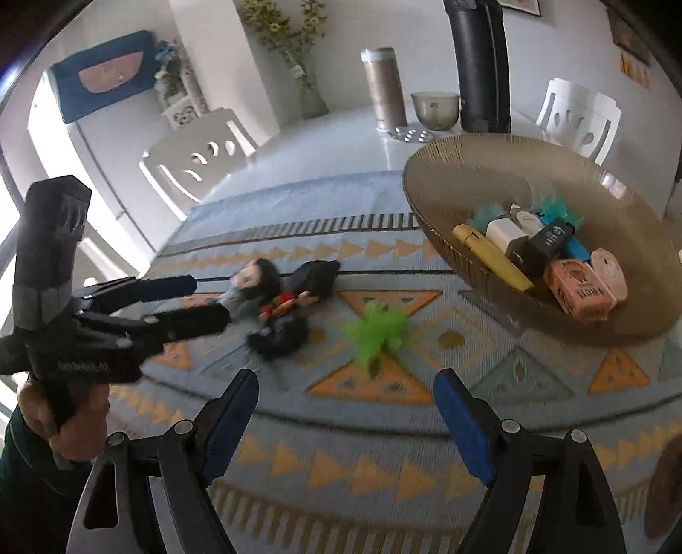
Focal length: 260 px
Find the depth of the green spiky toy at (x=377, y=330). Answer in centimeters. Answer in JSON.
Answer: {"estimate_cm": 16.4}
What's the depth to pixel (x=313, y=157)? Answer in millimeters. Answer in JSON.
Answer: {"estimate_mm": 431}
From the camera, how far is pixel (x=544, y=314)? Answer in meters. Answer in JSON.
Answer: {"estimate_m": 0.094}
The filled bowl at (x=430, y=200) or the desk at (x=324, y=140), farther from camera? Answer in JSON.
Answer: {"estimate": "desk"}
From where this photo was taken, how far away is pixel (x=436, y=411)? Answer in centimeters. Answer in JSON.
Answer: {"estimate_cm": 14.0}
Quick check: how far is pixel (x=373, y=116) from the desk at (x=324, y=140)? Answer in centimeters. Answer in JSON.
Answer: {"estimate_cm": 21.2}
